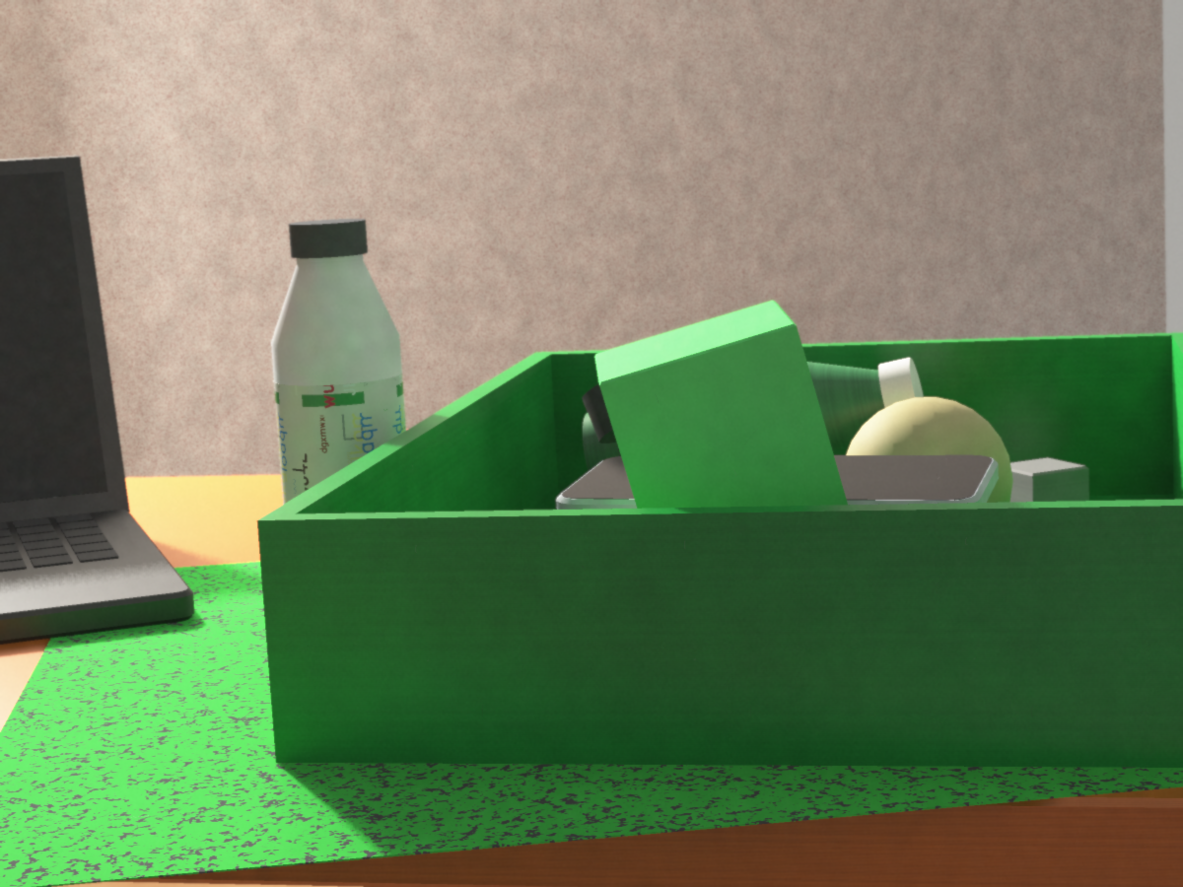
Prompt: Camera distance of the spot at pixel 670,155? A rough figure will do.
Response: ~16 feet

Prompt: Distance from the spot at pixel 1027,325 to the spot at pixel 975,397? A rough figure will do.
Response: ~16 feet

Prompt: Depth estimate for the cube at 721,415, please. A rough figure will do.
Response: ~2 feet

